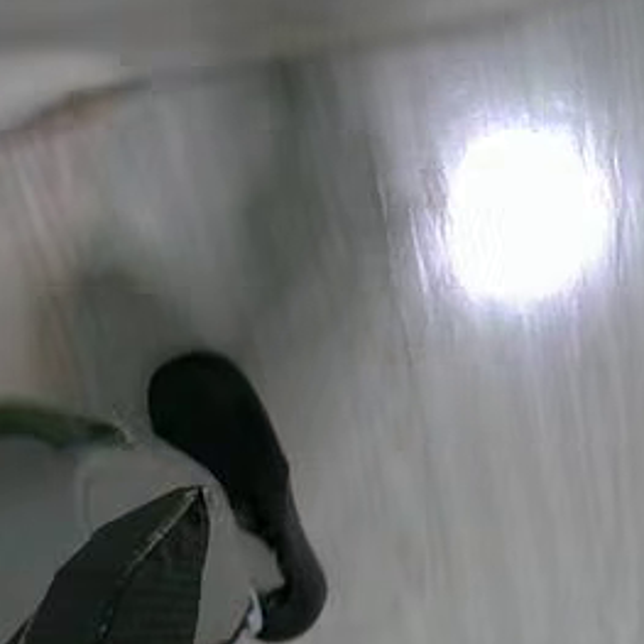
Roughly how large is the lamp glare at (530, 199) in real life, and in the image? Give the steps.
Physical size: about 10.9 cm
Endpoints: (514, 306), (542, 122)
Apparent size = sqrt((542 - 514)^2 + (306 - 122)^2) = 186 px
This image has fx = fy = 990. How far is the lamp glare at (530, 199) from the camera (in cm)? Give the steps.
Distance = focal length * physical size / apparent size = 990 * 10.9 / 186 = 58.0 cm
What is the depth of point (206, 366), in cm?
57.7
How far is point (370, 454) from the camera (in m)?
0.613
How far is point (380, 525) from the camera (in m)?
0.623
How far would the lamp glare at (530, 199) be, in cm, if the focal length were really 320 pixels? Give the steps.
Distance = focal length * physical size / apparent size = 320 * 10.9 / 186 = 18.8 cm
